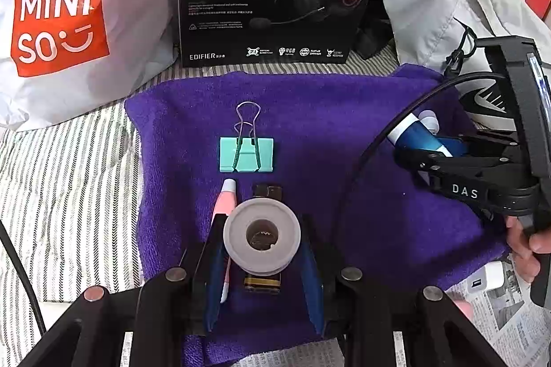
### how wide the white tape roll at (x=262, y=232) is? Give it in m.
Around 0.028 m, I'd say.

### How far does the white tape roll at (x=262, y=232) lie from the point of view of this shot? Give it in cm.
About 10.7 cm.

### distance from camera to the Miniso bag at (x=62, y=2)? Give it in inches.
4.9 in, roughly.

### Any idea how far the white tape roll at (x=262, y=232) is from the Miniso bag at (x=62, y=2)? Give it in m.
Estimated: 0.188 m.

